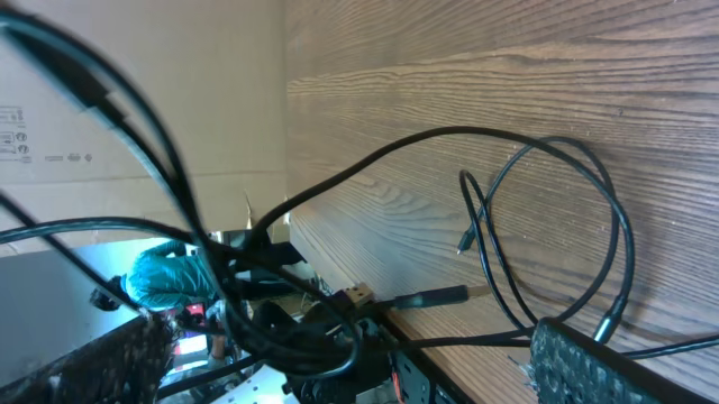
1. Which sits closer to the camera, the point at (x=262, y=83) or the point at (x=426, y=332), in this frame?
The point at (x=426, y=332)
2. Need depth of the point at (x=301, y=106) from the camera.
Approximately 81.7 centimetres
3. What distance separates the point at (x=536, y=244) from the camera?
Approximately 31.4 centimetres
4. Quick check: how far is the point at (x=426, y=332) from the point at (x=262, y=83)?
Approximately 70.3 centimetres
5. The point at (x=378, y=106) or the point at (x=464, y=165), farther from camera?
The point at (x=378, y=106)
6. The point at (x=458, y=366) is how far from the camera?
Approximately 42.0 centimetres
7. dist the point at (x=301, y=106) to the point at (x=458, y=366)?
Approximately 61.5 centimetres
